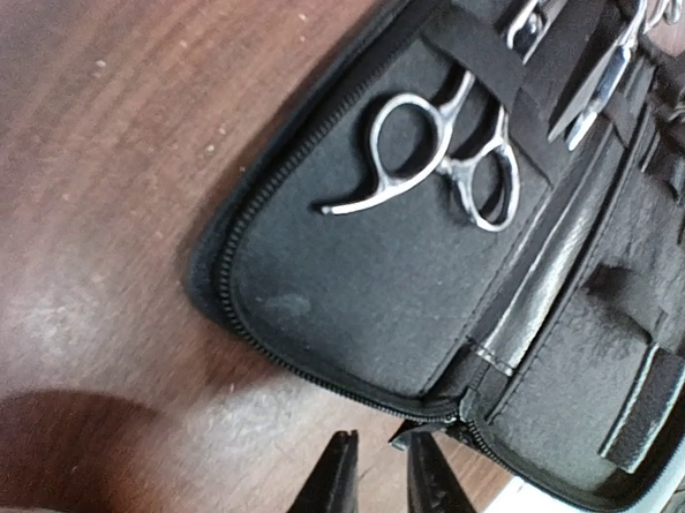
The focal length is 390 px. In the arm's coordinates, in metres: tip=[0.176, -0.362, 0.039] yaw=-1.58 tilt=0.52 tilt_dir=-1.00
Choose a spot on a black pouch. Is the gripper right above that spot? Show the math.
Black pouch: at (562, 340)
Going straight down, the gripper lands at: (345, 401)
Error right in the picture ~ 0.104 m
Error up in the picture ~ 0.001 m
Picture right, in the arm's axes = (cos(yaw), sin(yaw)) = (cos(-1.58), sin(-1.58)) = (-0.009, -1.000)
Picture up, in the arm's axes = (-sin(yaw), cos(yaw)) = (1.000, -0.009)
Move = error right * picture right + error up * picture up = 0.104 * (-0.009, -1.000) + 0.001 * (1.000, -0.009) = (0.000, -0.104) m
New position = tip + move = (0.176, -0.362) + (0.000, -0.104) = (0.176, -0.466) m
Distance to move = sqrt(0.000**2 + (-0.104)**2) = 0.104 m
Lined up (within 0.02 m)? 0.104 >= 0.02, so no
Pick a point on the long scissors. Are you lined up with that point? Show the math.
Long scissors: at (532, 23)
Going straight down, the gripper lands at: (345, 401)
Error right in the picture ~ 0.070 m
Error up in the picture ~ 0.132 m
Picture right, in the arm's axes = (cos(yaw), sin(yaw)) = (cos(-1.58), sin(-1.58)) = (-0.009, -1.000)
Picture up, in the arm's axes = (-sin(yaw), cos(yaw)) = (1.000, -0.009)
Move = error right * picture right + error up * picture up = 0.070 * (-0.009, -1.000) + 0.132 * (1.000, -0.009) = (0.131, -0.071) m
New position = tip + move = (0.176, -0.362) + (0.131, -0.071) = (0.307, -0.433) m
Distance to move = sqrt(0.131**2 + (-0.071)**2) = 0.149 m
Lined up (within 0.02 m)? 0.149 >= 0.02, so no
